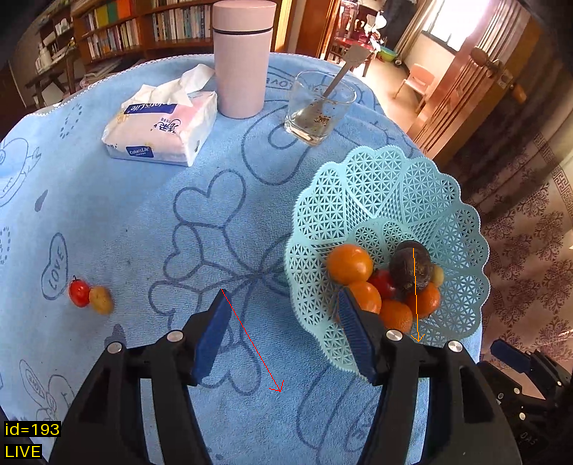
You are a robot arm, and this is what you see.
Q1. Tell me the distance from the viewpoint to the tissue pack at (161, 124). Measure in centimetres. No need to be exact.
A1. 17

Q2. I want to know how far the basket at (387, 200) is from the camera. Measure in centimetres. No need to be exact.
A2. 21

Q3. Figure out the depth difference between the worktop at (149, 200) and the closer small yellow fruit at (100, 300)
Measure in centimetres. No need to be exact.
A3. 6

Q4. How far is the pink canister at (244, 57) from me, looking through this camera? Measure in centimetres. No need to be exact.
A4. 17

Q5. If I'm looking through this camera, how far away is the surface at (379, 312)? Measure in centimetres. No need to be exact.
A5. 16

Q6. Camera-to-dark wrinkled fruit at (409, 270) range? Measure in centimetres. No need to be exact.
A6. 16

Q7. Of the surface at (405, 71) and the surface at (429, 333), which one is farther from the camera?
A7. surface at (405, 71)

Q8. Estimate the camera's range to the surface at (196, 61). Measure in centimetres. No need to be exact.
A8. 26

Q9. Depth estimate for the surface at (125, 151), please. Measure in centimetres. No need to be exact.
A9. 19

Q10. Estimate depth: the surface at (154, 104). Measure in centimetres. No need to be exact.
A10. 18

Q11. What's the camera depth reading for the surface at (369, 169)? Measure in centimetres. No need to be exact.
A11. 20

